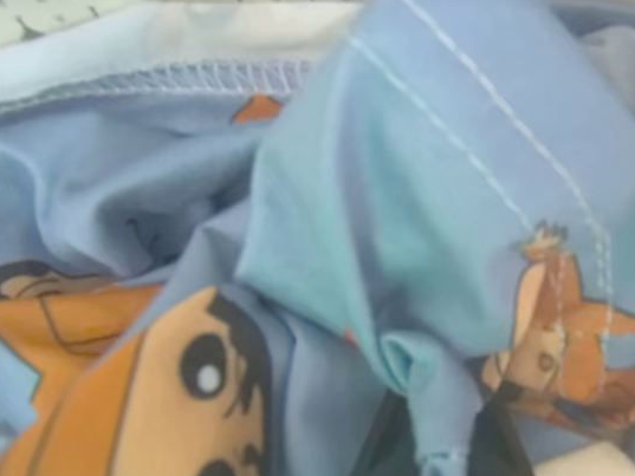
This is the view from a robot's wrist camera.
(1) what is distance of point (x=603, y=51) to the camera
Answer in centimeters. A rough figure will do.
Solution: That's 9 centimeters.
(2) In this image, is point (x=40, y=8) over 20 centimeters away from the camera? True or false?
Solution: False.
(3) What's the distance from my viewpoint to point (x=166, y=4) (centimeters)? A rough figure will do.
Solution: That's 10 centimeters.
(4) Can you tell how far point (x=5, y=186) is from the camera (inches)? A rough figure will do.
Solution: Point (x=5, y=186) sits about 5 inches away.
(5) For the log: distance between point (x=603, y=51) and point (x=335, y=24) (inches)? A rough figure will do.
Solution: My estimate is 2 inches.
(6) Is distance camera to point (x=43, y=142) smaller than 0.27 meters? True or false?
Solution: True.
